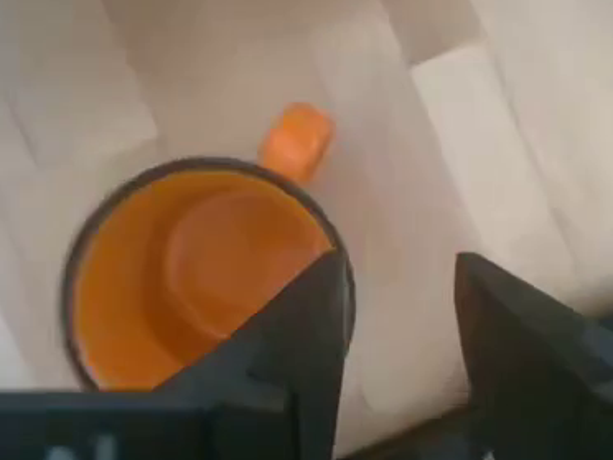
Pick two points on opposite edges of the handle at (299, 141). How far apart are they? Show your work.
Actual span: about 2.5 cm
Endpoints: (271, 127), (324, 154)
Apparent span = sqrt((324 - 271)^2 + (154 - 127)^2) = 59 px
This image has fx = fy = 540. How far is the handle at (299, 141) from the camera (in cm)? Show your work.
Depth = focal length * actual span / apparent span = 540 * 2.5 / 59 = 22.9 cm
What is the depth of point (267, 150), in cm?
22.4
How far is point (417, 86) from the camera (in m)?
0.301
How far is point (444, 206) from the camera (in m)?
0.305
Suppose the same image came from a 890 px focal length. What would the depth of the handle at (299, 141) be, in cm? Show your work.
Depth = focal length * actual span / apparent span = 890 * 2.5 / 59 = 37.7 cm
